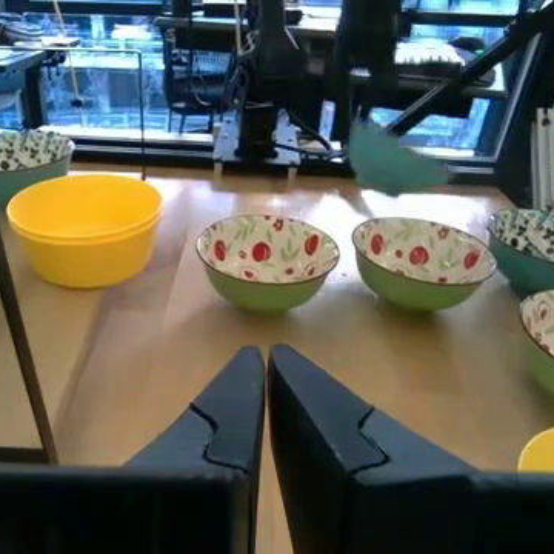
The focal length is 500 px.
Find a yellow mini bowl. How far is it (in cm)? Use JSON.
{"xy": [83, 217], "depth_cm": 43.7}
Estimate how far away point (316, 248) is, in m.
0.449
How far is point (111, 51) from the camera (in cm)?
288.9
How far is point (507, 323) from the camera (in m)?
0.430
